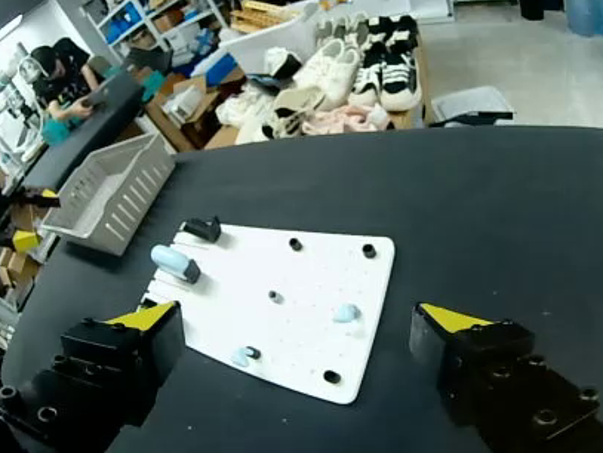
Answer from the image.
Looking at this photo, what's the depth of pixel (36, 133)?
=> 256.4 centimetres
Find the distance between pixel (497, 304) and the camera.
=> 22.1 centimetres
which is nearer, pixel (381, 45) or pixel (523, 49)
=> pixel (381, 45)
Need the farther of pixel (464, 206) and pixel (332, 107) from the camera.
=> pixel (332, 107)
